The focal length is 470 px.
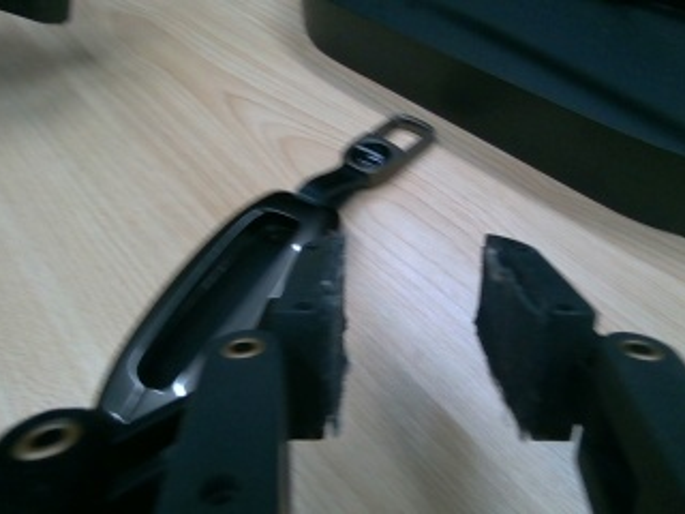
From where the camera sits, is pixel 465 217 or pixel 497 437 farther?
pixel 465 217

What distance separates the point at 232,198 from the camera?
17.9 cm

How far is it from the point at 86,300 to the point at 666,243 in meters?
0.19

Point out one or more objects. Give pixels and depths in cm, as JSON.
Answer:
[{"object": "fob", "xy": [212, 300], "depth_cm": 13.4}]

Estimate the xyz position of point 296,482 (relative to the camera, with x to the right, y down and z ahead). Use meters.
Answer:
(-0.011, 0.055, 0.114)

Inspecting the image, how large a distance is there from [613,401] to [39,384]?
14.7cm

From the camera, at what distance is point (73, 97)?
23.4 cm

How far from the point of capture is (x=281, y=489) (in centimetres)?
4.8

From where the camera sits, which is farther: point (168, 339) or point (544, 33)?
point (544, 33)

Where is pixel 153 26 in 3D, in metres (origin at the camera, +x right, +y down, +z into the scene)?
(-0.108, -0.132, 0.273)

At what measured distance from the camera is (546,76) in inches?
8.19

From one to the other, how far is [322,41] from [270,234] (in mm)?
130

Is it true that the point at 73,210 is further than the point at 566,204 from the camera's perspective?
Yes

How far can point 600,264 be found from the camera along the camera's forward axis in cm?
14.5

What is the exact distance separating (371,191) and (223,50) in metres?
0.14

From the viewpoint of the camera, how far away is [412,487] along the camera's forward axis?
11.1 cm

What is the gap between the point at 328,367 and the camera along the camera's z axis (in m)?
0.07

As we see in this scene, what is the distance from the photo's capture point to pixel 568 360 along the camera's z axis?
70mm
